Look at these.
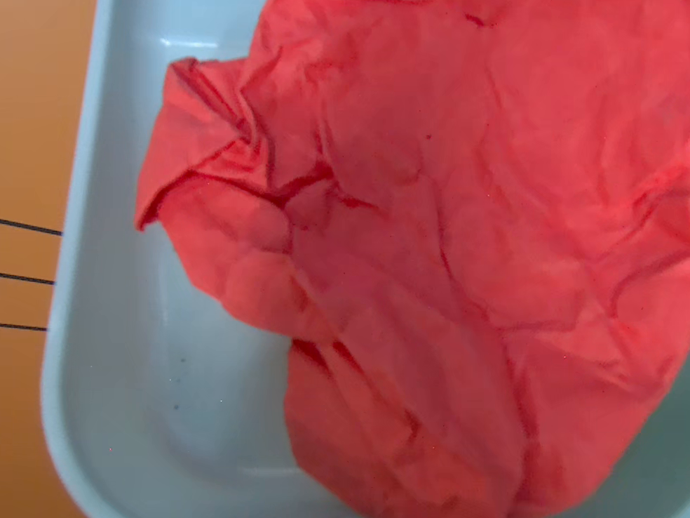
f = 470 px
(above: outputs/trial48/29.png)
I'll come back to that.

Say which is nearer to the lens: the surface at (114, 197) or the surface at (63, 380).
the surface at (63, 380)
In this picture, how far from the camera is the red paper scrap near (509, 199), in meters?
about 0.080m
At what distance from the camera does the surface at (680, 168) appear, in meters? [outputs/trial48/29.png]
about 0.070m
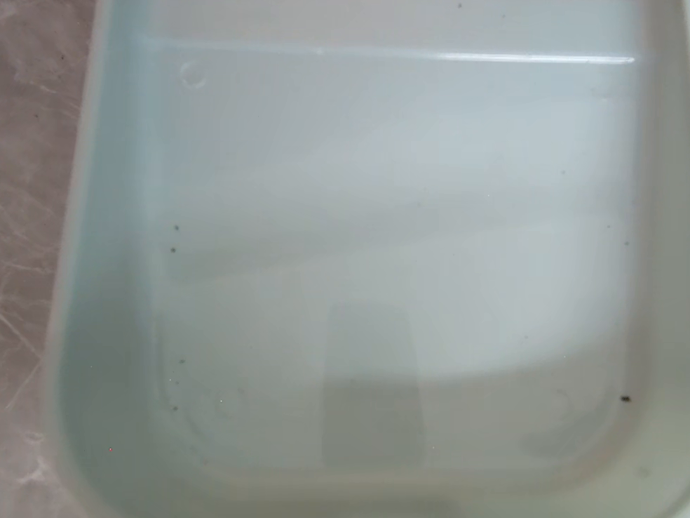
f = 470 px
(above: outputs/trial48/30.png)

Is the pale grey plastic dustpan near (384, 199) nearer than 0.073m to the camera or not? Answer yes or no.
no
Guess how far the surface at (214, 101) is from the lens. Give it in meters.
about 0.117m
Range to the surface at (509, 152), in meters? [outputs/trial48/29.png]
about 0.082m
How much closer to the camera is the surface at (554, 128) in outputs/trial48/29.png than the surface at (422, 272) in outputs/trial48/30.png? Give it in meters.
0.029m
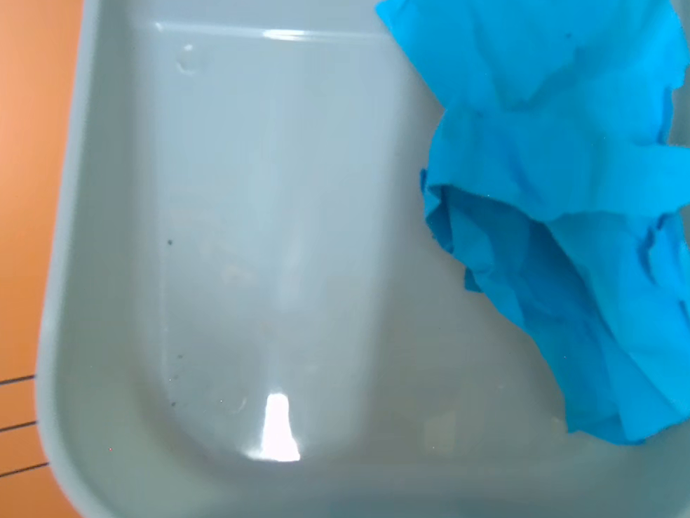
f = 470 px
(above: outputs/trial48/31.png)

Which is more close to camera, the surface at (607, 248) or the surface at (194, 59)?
the surface at (607, 248)
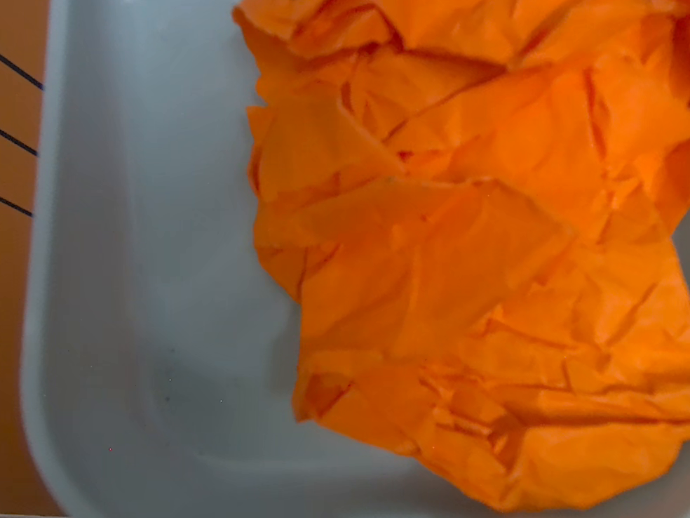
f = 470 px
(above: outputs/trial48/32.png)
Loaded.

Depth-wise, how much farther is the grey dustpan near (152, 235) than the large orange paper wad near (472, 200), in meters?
about 0.036m
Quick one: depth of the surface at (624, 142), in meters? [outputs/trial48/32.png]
about 0.081m
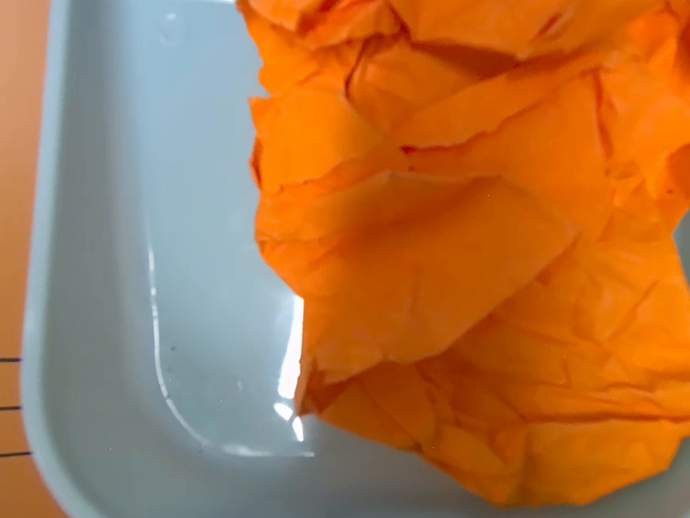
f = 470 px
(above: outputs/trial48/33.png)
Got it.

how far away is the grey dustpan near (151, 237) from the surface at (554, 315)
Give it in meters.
about 0.088m
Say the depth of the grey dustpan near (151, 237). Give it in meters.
about 0.113m
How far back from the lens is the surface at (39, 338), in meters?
about 0.087m
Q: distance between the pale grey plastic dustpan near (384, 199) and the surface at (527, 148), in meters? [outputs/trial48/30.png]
about 0.037m
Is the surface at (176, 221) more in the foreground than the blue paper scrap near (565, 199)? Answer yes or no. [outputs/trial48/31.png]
no
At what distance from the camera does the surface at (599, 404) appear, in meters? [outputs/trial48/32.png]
about 0.074m
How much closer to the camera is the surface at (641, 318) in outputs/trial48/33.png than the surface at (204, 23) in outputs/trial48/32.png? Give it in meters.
0.037m
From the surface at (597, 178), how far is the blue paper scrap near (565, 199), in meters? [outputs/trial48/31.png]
about 0.007m
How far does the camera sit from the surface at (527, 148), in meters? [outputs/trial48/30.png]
about 0.112m
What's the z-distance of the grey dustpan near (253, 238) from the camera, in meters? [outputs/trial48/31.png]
about 0.110m
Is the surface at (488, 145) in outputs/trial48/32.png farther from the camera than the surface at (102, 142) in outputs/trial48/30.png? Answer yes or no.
no
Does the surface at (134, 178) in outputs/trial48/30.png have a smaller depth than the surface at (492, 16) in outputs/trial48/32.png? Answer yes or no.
no
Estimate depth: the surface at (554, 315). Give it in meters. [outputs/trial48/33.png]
about 0.080m
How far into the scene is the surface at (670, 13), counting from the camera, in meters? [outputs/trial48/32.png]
about 0.083m
